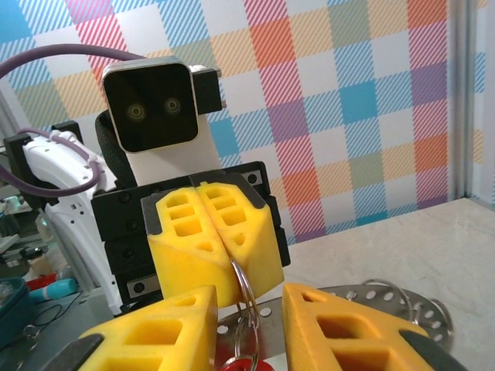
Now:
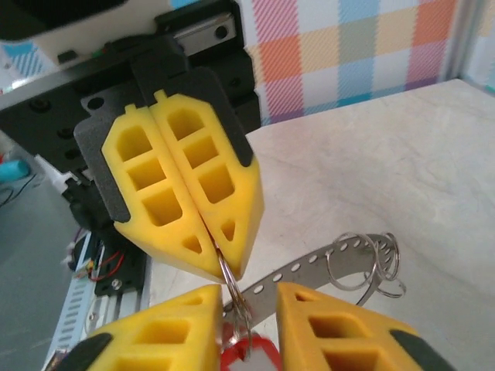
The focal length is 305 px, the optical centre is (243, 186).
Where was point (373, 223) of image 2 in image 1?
hidden
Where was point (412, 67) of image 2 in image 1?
[420, 188]
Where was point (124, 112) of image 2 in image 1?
moved
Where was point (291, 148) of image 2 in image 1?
[317, 266]
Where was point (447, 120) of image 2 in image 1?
[461, 238]
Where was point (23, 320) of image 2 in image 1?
out of view
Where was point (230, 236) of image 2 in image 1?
moved
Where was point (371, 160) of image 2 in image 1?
[393, 279]
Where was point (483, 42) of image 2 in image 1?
[478, 167]
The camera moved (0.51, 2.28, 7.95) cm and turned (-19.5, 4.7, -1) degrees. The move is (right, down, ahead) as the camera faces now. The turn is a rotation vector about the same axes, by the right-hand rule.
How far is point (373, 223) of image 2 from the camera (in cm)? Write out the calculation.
Match in image 1: hidden, so can't triangulate
Estimated depth: about 43.9 cm
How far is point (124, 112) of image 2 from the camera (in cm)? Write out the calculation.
Match in image 1: it moved, so can't triangulate
Estimated depth: about 10.3 cm
